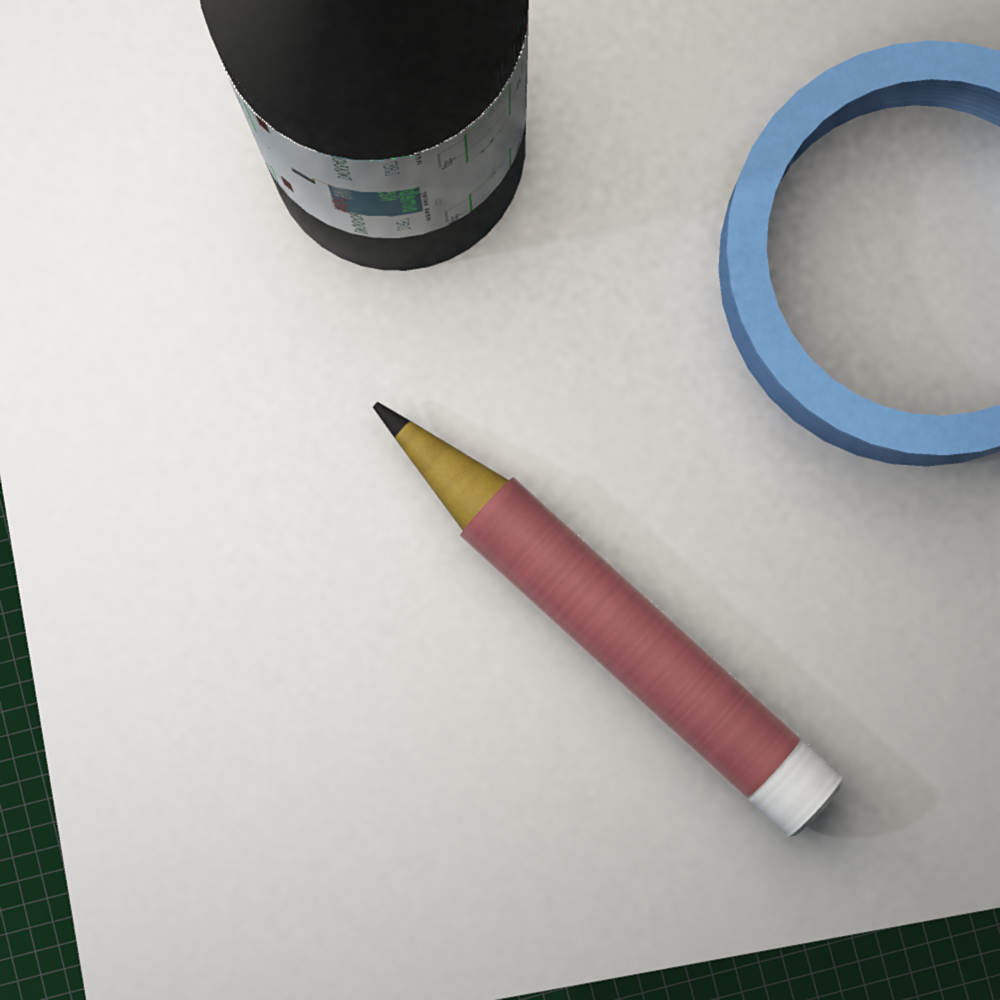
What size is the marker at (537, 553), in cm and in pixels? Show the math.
Real size ≈ 13.5 cm
Edges: (374, 404), (820, 811)
Size in pixels = √((820 − 374)² + (811 − 404)²) = 604 px
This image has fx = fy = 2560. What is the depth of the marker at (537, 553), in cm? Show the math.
Depth = focal length × real size / size in pixels = 2560 × 13.5 / 604 = 57.2 cm
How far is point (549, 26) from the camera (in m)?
0.60
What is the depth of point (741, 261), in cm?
57.1
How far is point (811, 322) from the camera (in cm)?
59.4
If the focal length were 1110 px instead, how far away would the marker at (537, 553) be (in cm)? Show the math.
Depth = focal length × real size / size in pixels = 1110 × 13.5 / 604 = 24.8 cm
